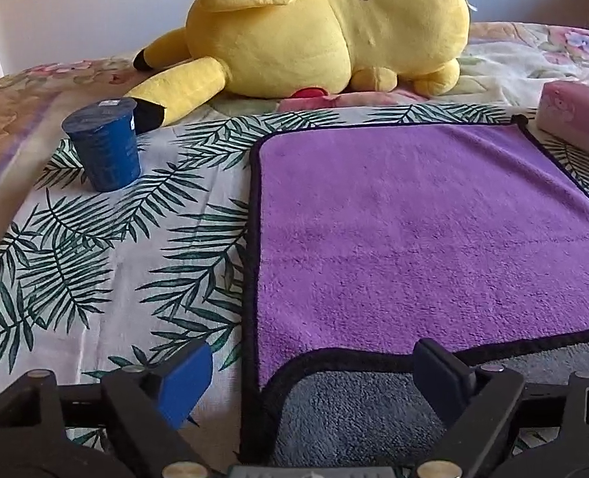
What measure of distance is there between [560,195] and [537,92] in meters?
0.345

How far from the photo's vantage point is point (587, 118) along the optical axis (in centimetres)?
35.8

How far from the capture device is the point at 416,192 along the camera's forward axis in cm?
32.0

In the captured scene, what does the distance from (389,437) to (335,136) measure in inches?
11.63

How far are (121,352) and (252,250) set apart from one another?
0.104m

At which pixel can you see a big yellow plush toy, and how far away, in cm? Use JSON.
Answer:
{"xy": [329, 25], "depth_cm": 49.0}

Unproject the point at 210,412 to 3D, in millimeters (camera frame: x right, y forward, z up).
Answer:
(-40, 190, -82)

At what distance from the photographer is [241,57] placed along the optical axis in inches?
18.87

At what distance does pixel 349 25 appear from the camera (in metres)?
0.498

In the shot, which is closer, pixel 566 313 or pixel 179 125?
pixel 566 313

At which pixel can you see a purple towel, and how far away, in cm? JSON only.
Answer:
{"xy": [427, 228], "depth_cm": 28.6}

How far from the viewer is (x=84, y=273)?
276 mm

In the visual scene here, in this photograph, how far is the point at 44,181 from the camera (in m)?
0.362

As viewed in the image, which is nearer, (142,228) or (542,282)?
(542,282)

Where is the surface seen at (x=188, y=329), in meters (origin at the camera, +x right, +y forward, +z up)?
(-0.059, 0.232, -0.050)

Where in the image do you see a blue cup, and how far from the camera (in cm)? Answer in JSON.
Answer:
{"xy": [105, 143], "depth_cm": 32.5}

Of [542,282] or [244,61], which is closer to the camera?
[542,282]

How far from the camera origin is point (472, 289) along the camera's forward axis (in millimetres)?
241

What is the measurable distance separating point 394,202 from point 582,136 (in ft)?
0.821

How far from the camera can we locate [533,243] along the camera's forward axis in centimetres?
26.7

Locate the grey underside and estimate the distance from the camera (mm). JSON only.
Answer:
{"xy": [356, 412], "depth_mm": 174}
